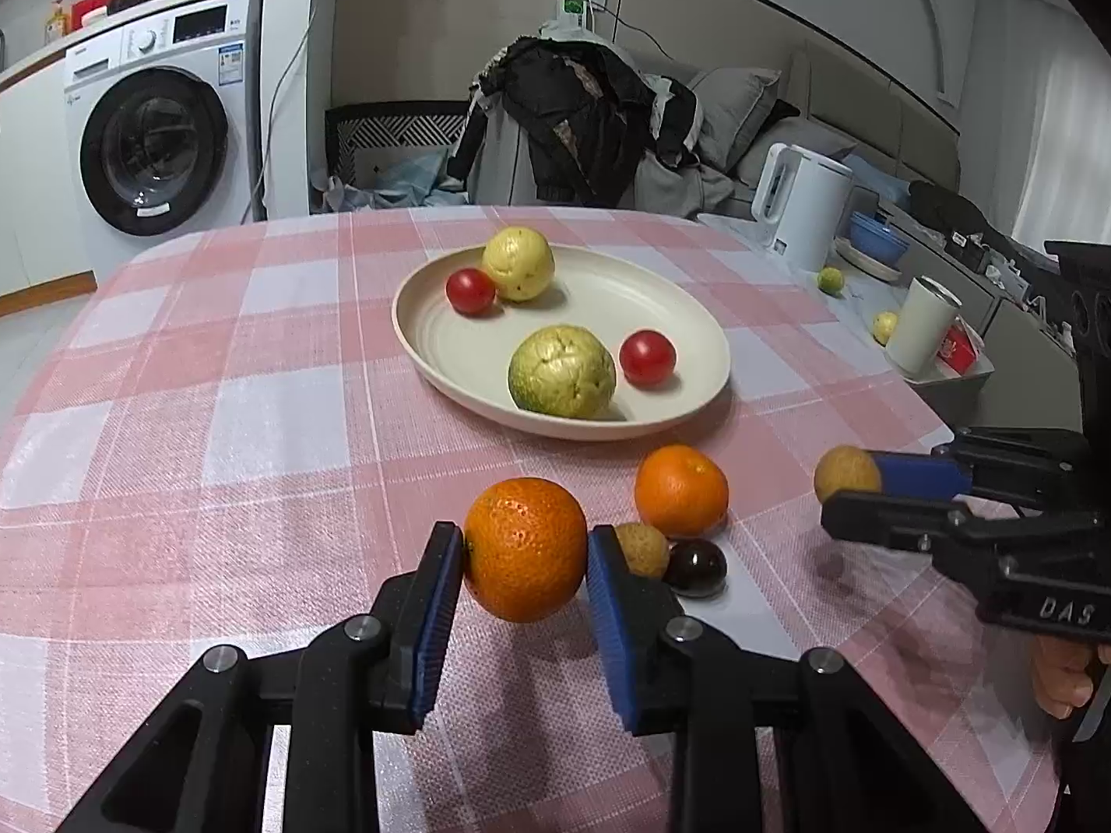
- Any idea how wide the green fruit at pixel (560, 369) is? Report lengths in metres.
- 0.046 metres
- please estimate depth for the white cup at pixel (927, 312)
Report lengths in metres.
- 0.458 metres
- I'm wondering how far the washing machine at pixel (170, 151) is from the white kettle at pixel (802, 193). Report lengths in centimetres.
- 159.2 centimetres
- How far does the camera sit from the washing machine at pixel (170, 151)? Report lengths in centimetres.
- 95.3 centimetres
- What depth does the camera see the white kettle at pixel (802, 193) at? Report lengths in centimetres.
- 70.3 centimetres
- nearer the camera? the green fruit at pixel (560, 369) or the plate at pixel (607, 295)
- the green fruit
